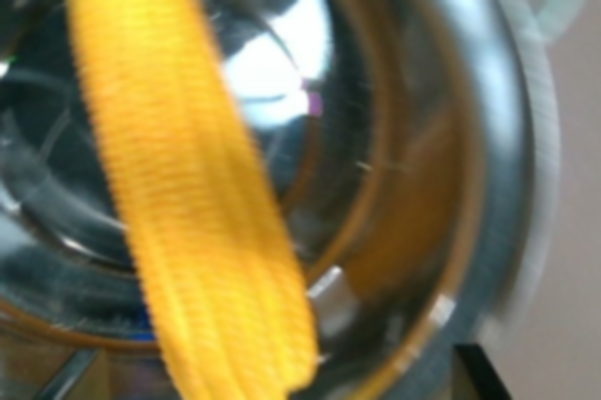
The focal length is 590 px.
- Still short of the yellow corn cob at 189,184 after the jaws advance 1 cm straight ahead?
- yes
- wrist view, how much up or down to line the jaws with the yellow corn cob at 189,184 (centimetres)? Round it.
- Approximately 4 cm up.
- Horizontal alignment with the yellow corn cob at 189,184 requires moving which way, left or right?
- Left, judging by the image.
